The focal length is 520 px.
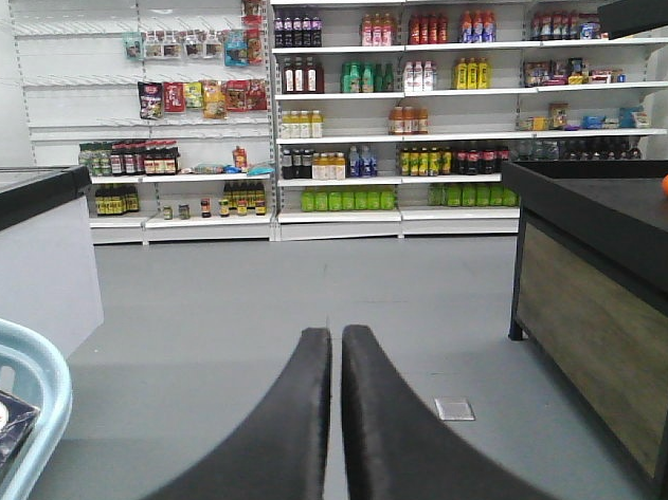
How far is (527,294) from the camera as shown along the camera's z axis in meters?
2.035

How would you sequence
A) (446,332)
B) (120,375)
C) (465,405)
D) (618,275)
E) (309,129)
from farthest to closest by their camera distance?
(309,129) > (446,332) > (120,375) > (465,405) > (618,275)

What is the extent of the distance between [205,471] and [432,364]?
2.068m

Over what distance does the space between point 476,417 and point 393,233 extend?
211.2 centimetres

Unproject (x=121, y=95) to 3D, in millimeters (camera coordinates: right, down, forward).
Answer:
(-1555, -1132, 3807)

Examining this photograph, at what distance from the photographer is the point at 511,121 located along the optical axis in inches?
152.31

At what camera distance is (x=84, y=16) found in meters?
3.618

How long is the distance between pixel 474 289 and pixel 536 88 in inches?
65.58

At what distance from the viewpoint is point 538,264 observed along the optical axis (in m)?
1.912

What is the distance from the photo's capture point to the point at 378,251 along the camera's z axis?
11.306 feet

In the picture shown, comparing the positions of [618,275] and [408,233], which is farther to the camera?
[408,233]

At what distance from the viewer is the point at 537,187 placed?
1707mm

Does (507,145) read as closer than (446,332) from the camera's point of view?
No

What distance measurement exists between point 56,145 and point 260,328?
257.3 cm

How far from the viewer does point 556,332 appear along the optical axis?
1797 millimetres

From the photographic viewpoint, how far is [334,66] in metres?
3.732

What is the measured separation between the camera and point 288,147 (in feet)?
12.420

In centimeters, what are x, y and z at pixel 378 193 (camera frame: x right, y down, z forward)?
(32.3, -41.3, 382.5)

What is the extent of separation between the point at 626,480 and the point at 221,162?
325.6 centimetres

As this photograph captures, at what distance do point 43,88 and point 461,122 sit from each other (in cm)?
305.1

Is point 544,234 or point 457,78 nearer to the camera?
point 544,234

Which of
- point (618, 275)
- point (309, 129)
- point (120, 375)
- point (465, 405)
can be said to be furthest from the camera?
point (309, 129)

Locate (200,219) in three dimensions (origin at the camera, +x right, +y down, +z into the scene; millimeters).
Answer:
(-964, -222, 3763)
